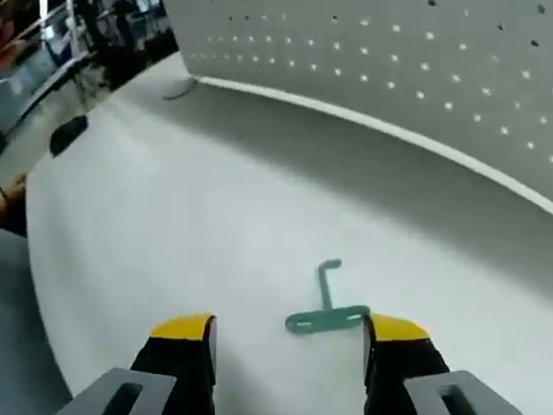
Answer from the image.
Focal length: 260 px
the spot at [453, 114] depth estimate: 6.2 in
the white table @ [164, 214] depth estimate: 8.0 in
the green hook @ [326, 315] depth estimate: 5.0 in
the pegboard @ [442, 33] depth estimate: 4.6 in
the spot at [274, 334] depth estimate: 5.3 in
